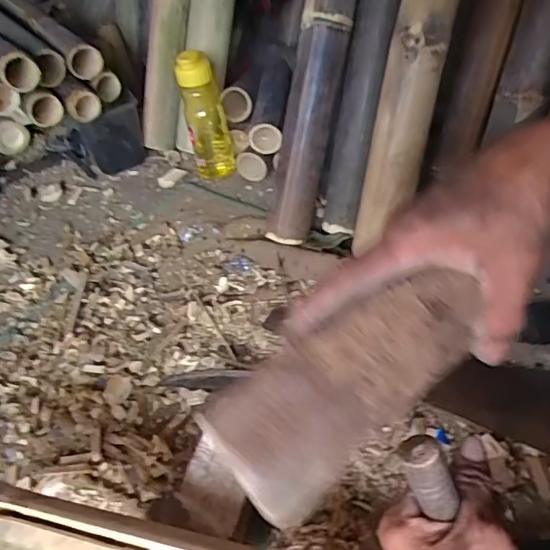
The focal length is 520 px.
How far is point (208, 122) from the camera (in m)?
0.876
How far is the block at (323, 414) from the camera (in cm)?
27.1
